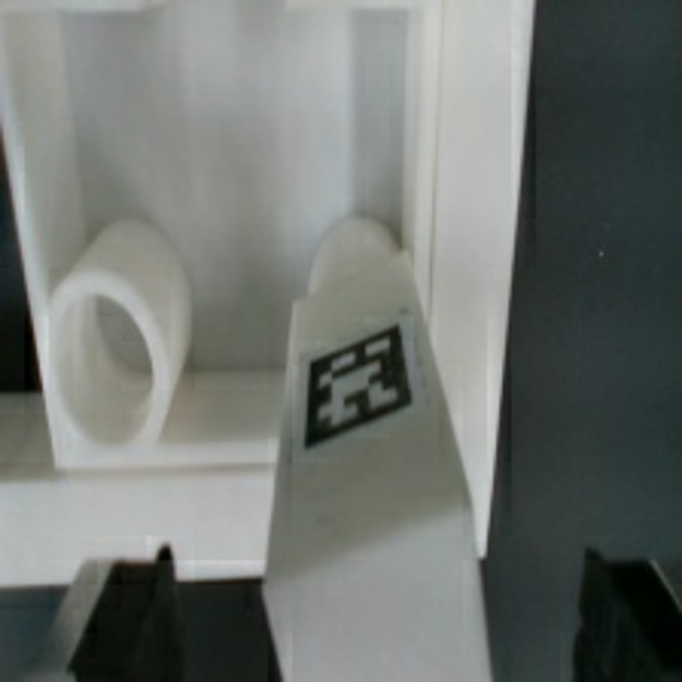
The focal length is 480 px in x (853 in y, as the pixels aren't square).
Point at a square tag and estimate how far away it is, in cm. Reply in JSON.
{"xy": [366, 382], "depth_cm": 9.3}
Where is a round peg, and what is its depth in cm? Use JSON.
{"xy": [108, 336], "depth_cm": 14.6}
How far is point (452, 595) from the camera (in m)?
0.070
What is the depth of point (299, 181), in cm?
14.4
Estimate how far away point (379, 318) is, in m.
0.107
